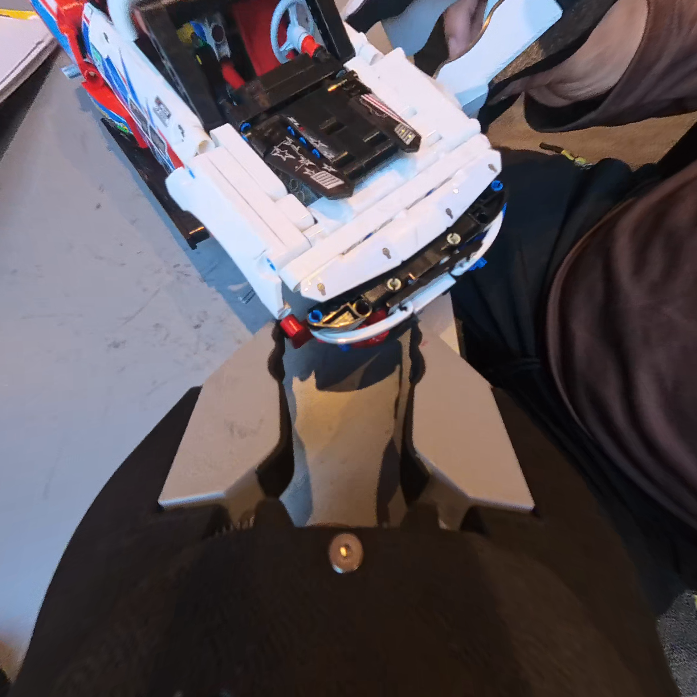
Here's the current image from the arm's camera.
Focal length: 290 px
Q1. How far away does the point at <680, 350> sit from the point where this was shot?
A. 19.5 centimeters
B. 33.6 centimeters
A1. A.

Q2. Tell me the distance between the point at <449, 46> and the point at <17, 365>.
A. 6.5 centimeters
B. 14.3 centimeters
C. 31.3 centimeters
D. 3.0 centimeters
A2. C.

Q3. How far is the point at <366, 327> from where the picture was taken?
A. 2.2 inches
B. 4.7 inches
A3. B.

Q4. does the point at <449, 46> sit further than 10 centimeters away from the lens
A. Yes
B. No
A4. A.

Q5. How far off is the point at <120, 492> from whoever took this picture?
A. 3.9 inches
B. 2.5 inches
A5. B.

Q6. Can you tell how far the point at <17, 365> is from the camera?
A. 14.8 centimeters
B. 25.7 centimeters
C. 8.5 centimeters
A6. A.

